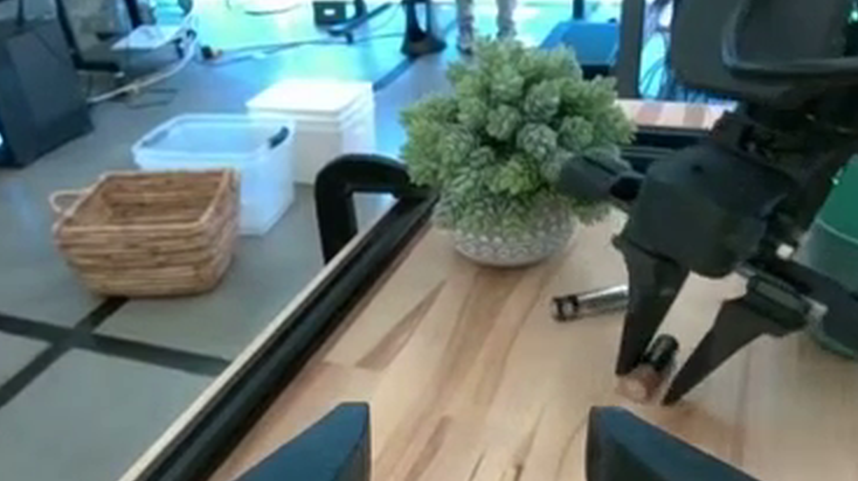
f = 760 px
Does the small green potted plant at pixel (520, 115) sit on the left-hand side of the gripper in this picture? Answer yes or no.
No.
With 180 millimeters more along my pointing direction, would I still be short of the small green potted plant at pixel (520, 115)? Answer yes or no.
Yes.
